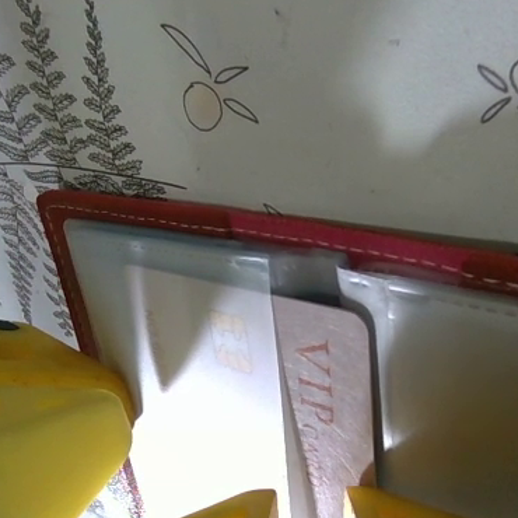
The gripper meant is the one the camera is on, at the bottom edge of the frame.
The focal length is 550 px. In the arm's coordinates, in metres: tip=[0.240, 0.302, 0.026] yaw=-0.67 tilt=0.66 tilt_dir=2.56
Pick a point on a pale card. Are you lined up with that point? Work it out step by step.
Pale card: at (322, 377)
Going straight down, the gripper lands at: (333, 491)
Error right in the picture: about -0.002 m
Error up in the picture: about 0.025 m
Picture right, in the arm's axes = (cos(yaw), sin(yaw)) = (cos(-0.67), sin(-0.67)) = (0.784, -0.621)
Picture up, in the arm's axes = (-sin(yaw), cos(yaw)) = (0.621, 0.784)
Move = error right * picture right + error up * picture up = -0.002 * (0.784, -0.621) + 0.025 * (0.621, 0.784) = (0.014, 0.021) m
New position = tip + move = (0.240, 0.302) + (0.014, 0.021) = (0.254, 0.323) m
Distance to move = sqrt(0.014^2 + 0.021^2) = 0.025 m
Lined up (within 0.02 m)? 0.025 >= 0.02, so no
